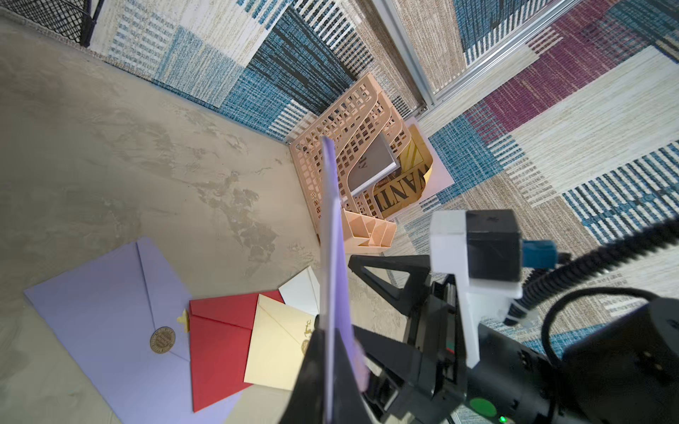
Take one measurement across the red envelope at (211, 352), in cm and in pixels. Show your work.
Real size ≈ 7.2 cm
Edge pixels: (190, 353), (248, 352)
Apparent size = √((248 − 190)² + (353 − 352)²) = 58 px
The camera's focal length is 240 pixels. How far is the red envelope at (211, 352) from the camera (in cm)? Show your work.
Distance from the camera = focal length × real size / apparent size = 240 × 7.2 / 58 = 29.8 cm
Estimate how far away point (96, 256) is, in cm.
25.1
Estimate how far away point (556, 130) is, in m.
0.61
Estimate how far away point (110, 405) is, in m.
0.21
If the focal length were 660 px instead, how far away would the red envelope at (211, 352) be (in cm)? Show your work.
Distance from the camera = focal length × real size / apparent size = 660 × 7.2 / 58 = 81.9 cm
